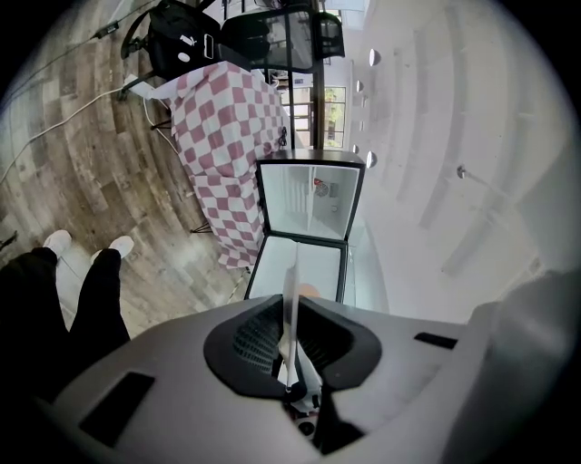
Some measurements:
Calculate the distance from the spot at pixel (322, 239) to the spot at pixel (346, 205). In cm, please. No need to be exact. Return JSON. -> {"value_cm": 22}
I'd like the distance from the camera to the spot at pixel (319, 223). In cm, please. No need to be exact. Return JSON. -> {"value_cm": 81}
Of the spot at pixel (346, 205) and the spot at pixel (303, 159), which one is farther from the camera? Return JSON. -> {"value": "spot at pixel (346, 205)"}
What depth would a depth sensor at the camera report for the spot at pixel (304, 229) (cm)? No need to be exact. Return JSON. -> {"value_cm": 78}
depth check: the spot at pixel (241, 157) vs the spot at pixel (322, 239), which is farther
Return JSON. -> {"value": "spot at pixel (322, 239)"}
